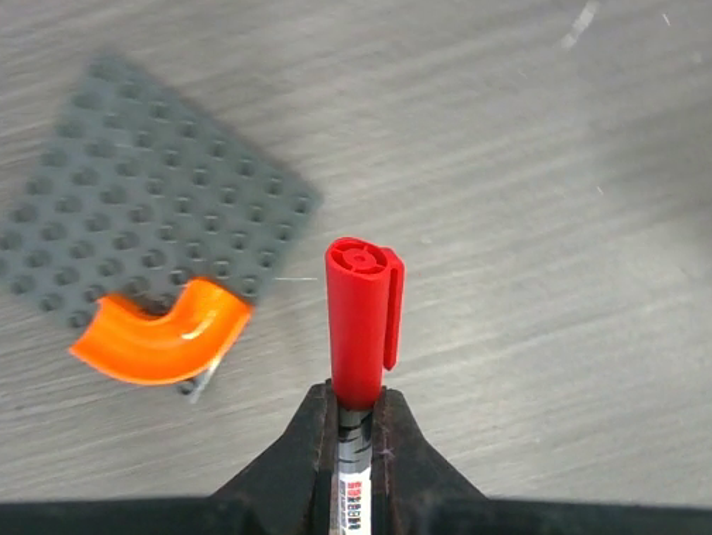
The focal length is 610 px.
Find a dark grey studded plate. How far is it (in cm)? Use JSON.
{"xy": [157, 205], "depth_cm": 30.0}
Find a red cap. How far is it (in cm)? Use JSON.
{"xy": [364, 266], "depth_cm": 11.1}
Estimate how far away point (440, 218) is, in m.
0.313
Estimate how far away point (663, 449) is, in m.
0.343
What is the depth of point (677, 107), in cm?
30.3
